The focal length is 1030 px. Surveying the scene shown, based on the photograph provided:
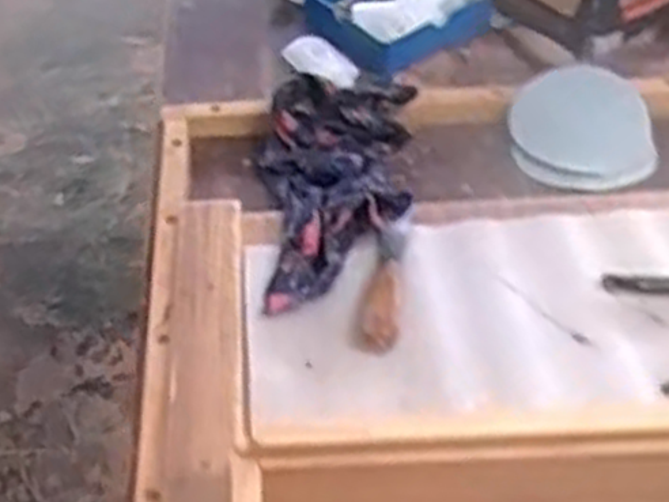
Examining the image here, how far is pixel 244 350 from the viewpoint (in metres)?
0.716

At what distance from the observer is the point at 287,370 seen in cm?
71.3

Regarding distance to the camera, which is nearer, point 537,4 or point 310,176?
point 310,176

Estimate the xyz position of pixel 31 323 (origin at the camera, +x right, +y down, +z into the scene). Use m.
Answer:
(-0.531, 0.127, 1.771)

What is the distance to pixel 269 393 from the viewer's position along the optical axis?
2.316 feet

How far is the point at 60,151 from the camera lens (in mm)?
2079

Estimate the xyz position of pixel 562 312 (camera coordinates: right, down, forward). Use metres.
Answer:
(0.159, 0.043, 0.752)

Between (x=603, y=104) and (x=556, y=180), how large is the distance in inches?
3.13

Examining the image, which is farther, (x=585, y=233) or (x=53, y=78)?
(x=53, y=78)

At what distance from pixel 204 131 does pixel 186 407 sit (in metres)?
0.324

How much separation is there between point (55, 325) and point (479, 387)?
1.212 metres

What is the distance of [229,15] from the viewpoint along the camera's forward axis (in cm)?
108.7

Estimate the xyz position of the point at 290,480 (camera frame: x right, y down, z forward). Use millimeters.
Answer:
(-24, 124, 558)

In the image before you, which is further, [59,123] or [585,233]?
[59,123]

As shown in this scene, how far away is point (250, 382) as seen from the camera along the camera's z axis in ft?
2.314

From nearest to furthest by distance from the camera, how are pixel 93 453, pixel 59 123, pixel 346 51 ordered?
pixel 346 51 → pixel 93 453 → pixel 59 123

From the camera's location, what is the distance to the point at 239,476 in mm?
540

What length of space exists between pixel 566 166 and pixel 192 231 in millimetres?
330

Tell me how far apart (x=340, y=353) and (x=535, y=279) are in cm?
15.7

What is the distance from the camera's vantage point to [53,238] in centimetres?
195.2

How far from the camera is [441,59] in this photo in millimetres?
1006

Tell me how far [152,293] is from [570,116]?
0.400m

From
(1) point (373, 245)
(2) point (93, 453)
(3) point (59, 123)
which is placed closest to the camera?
(1) point (373, 245)
